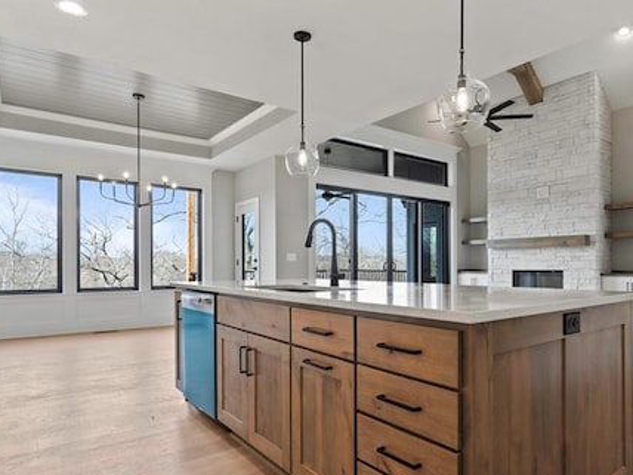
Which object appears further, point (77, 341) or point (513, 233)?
point (513, 233)

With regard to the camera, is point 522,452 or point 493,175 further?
point 493,175

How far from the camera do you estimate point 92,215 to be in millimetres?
7149

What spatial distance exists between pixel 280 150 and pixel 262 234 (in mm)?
1382

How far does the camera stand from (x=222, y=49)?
150 inches

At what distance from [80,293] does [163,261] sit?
1250mm

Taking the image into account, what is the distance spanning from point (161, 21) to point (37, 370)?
341 centimetres

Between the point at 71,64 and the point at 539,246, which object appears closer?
the point at 71,64

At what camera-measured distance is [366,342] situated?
5.10 ft

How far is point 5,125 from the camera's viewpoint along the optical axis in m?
6.12

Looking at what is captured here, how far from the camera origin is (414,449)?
1350mm

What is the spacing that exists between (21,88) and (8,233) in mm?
2117

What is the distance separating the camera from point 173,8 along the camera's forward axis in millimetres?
3211

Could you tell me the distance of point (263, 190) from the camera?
734cm

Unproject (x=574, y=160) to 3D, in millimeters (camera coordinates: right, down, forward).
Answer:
(4103, -1221, 6889)

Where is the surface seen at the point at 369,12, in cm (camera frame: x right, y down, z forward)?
(38, -155, 319)

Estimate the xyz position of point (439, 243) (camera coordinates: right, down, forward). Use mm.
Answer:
(2605, 128, 9295)

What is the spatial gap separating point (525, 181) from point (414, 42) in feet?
16.1

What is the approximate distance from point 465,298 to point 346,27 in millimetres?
2513

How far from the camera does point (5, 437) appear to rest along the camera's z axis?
2.83m

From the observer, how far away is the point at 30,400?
3.59 metres

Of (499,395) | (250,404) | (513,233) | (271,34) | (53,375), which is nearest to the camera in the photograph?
(499,395)

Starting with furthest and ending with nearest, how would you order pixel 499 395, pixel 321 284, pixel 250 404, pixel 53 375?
pixel 53 375 > pixel 321 284 > pixel 250 404 > pixel 499 395
